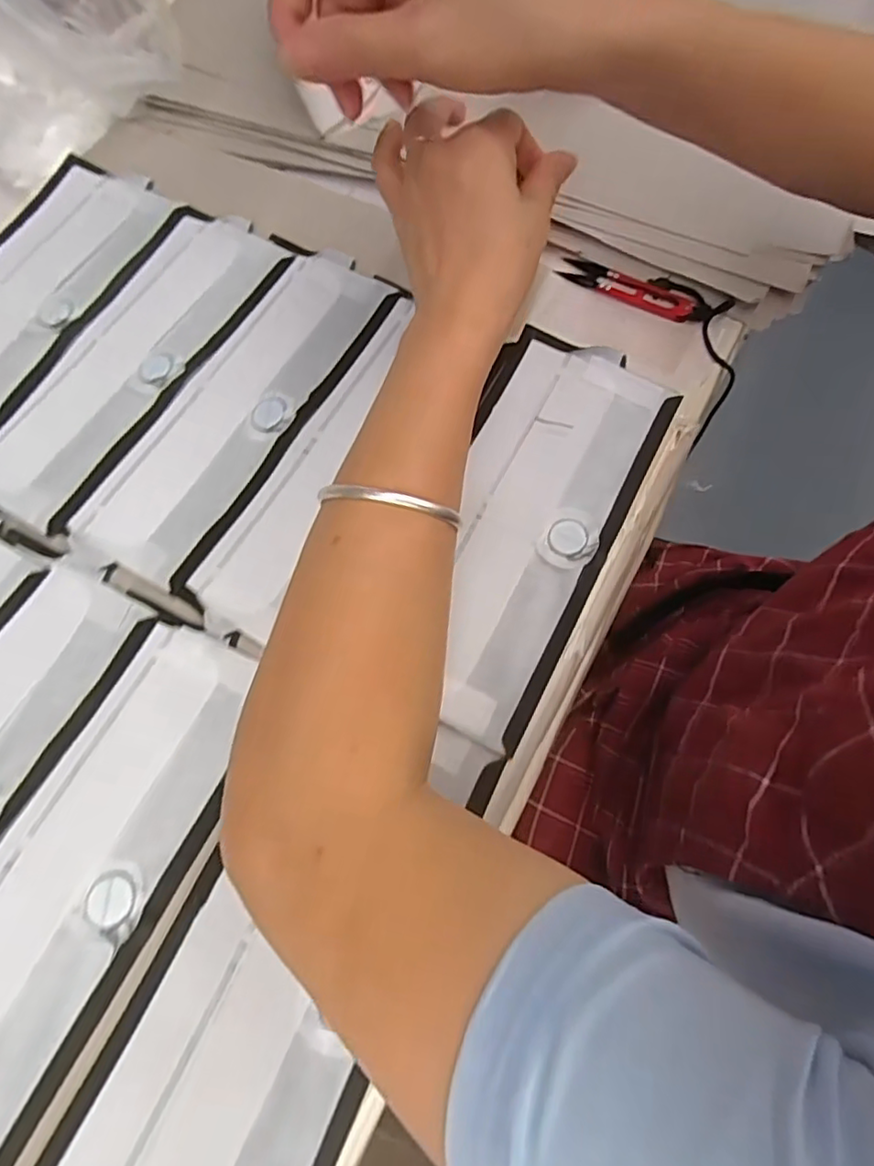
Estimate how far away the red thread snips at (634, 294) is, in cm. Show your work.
Edge pixels: (565, 262), (710, 315)
Real size ≈ 11.3 cm
Apparent size = sqrt((710 - 565)^2 + (315 - 262)^2) = 154 px
Focal length ≈ 610 px
Depth = focal length * real size / apparent size = 610 * 11.3 / 154 = 44.8 cm
